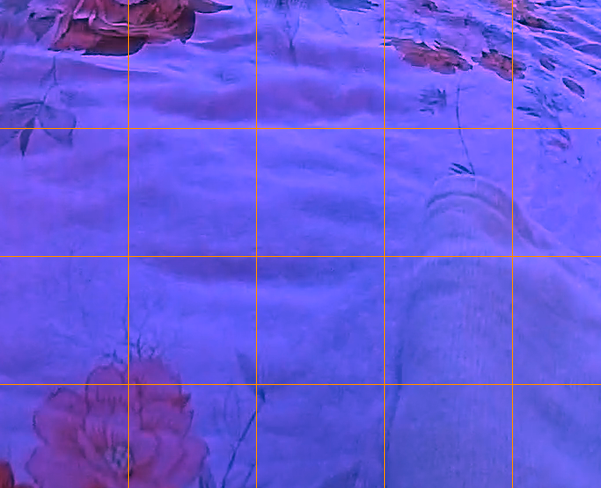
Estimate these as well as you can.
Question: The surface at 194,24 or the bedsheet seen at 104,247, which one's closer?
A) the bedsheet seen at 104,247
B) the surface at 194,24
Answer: A

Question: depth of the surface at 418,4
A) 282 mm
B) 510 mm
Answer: B

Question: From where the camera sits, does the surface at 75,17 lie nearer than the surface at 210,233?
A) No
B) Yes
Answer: A

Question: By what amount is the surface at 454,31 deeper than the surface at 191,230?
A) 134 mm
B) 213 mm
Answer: B

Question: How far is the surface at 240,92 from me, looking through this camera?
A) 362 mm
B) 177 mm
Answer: A

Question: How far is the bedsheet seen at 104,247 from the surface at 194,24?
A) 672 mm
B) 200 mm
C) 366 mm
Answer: B

